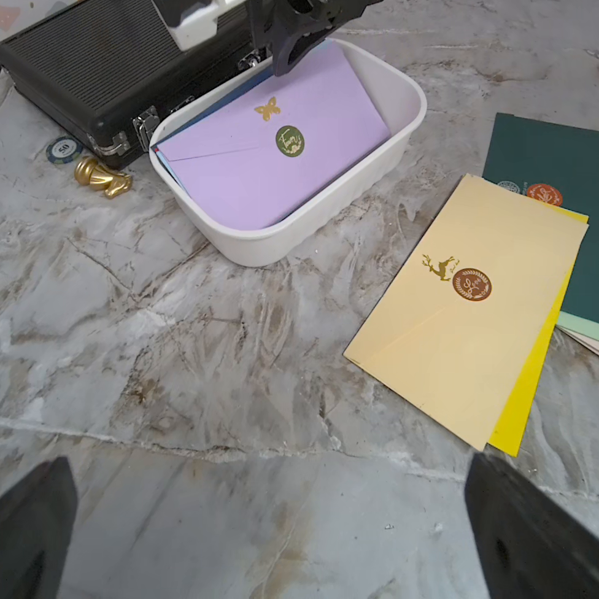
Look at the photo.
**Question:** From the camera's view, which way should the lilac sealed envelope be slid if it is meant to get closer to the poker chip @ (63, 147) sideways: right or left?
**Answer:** left

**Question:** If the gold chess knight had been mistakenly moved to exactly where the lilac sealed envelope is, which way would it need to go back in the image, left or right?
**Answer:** left

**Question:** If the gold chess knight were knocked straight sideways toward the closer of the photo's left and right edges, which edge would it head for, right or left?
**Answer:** left

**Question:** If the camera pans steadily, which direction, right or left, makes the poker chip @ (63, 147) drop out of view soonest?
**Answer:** right

